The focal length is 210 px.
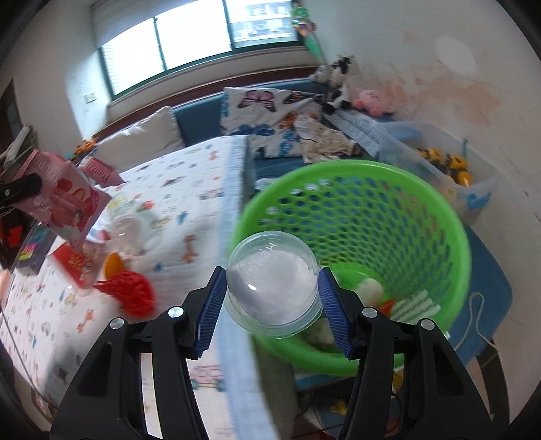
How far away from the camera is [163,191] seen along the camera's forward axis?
0.398 metres

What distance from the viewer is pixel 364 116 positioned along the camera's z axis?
0.868 m

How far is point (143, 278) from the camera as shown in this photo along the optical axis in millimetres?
198

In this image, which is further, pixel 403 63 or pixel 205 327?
pixel 403 63

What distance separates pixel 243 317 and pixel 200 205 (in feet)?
0.831

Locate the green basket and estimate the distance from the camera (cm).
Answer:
(450,224), 16.9 cm

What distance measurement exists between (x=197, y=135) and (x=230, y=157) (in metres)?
0.888

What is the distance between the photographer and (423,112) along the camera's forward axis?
638 millimetres

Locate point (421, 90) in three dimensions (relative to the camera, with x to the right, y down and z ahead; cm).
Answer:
(64.5, -55.4, 58.4)

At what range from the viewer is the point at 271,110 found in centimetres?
105.0

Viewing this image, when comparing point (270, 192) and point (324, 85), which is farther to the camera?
point (324, 85)

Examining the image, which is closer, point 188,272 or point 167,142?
point 188,272

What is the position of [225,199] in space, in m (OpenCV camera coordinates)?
(-0.072, -0.033, 0.334)

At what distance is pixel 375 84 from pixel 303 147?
1.929ft

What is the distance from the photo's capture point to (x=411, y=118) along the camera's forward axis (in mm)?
720

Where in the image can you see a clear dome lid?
(273, 288)

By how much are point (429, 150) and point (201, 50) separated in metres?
2.038

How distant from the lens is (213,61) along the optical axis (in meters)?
1.412

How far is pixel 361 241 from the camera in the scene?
357 millimetres
